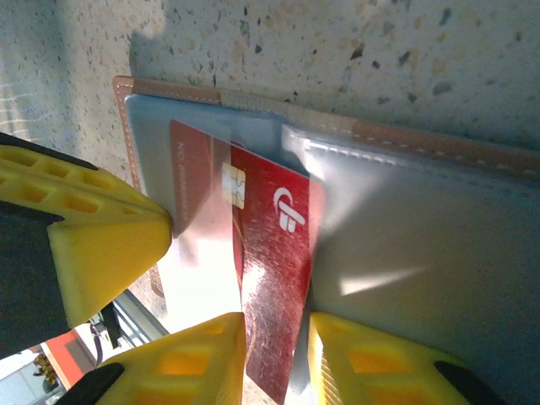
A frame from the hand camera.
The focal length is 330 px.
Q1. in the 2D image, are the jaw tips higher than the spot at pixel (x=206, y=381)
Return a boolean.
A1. True

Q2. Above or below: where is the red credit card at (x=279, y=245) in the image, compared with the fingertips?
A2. Above

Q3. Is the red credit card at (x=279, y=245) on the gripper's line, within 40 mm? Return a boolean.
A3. True

